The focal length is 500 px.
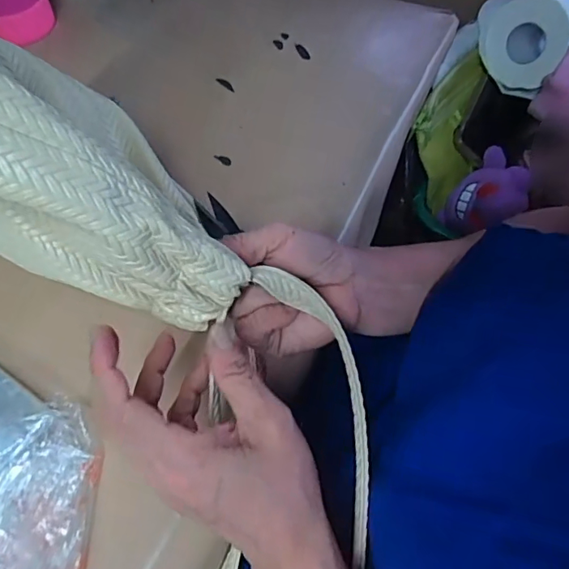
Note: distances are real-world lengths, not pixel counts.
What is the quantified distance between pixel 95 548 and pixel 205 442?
152 millimetres

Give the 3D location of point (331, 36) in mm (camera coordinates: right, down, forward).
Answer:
(52, -286, 545)

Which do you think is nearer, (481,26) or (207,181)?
(207,181)

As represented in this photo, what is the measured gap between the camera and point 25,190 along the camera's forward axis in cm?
20.5

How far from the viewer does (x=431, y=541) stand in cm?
24.8

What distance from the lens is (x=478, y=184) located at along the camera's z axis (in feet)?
1.922

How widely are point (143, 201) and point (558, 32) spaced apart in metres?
0.580

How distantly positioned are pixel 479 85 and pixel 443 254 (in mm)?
383

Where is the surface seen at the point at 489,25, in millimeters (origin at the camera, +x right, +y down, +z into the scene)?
(252, -326, 617)

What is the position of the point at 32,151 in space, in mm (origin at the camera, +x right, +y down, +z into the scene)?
(-114, -60, 205)

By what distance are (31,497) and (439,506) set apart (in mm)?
252

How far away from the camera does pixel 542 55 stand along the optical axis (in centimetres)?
60.2

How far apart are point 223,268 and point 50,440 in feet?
0.626

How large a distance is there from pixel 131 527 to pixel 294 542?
143 millimetres

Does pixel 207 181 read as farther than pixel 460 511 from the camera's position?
Yes

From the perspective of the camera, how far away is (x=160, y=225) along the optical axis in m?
0.242

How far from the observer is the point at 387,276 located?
341 millimetres

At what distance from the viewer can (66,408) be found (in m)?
0.356

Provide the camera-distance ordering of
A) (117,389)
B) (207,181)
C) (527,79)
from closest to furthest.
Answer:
(117,389) < (207,181) < (527,79)

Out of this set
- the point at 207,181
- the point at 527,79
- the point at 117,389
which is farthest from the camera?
the point at 527,79

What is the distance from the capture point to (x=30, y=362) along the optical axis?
1.263ft

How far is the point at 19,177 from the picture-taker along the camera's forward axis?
0.203 m

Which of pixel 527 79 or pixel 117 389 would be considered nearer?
pixel 117 389
